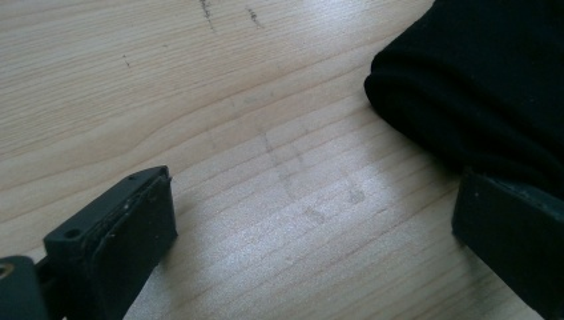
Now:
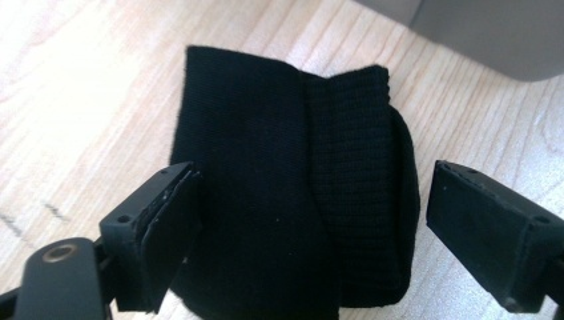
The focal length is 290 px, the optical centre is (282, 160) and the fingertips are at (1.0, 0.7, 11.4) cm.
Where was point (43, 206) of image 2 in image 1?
[244, 8]
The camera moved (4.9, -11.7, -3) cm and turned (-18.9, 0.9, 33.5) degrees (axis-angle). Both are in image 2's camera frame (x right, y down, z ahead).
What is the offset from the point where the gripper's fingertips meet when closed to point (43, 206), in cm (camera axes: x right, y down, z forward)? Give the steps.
In image 1: (244, 8)
Lens distortion: small
With the camera's turn undone = (244, 8) rotated by (18.9, -0.9, -33.5) degrees = (100, -73)
Disparity in y = -73 - 206 = -279 px
Pixels from centre = -73 - 160 = -233 px
Depth = (focal length * move down - pixels from centre * move ahead) / disparity = (290 * (-11.7) - (-233) * (-3)) / (-279) = (-3393 - 699) / (-279) = -4092 / (-279) = 14.7 cm
Right of the camera ~ -12.3 cm
Down from the camera ~ 2.3 cm
Offset = (right, down, depth) - fingertips = (-12.3, 2.3, 14.7) - (1.0, 0.7, 11.4) = (-13.3, 1.6, 3.3) cm
Would the fingertips close on that exact spot? no
